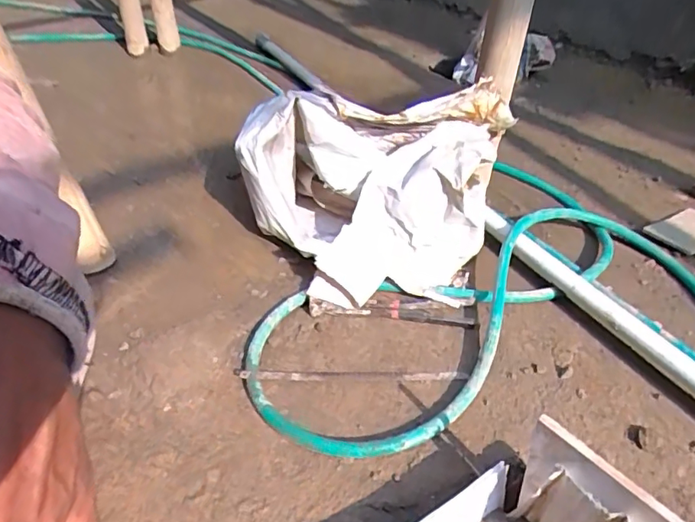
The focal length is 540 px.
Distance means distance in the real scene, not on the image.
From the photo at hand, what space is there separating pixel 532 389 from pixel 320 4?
216.5 cm

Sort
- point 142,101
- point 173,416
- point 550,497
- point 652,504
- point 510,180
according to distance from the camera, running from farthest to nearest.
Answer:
point 142,101
point 510,180
point 173,416
point 550,497
point 652,504

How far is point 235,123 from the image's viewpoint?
4.457 ft

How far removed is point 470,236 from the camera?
33.40 inches

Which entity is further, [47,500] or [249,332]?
[249,332]

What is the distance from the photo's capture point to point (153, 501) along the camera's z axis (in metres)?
0.584

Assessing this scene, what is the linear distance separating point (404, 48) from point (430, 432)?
149.7 centimetres

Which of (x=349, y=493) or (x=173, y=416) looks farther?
(x=173, y=416)

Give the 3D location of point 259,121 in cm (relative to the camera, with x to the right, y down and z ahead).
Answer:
(-14.4, -22.9, 88.9)

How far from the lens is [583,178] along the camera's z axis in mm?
1139

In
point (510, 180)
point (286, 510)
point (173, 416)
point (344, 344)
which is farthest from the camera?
point (510, 180)

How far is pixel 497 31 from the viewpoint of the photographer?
1.162m

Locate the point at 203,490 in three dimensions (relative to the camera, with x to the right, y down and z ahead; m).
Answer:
(-0.156, 0.250, 0.593)

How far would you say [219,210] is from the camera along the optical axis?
1.029 m

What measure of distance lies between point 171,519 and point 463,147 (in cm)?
62.1

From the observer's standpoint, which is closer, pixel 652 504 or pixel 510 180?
pixel 652 504

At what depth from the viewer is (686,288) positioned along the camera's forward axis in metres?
0.843

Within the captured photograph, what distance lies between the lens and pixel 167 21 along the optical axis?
171.2 cm

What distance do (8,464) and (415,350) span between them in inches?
24.33

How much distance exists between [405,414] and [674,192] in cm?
81.1

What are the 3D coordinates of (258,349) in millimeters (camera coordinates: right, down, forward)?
(-122, 121, 738)

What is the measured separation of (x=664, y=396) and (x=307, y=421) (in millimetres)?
464

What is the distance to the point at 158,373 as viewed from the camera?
2.256 ft
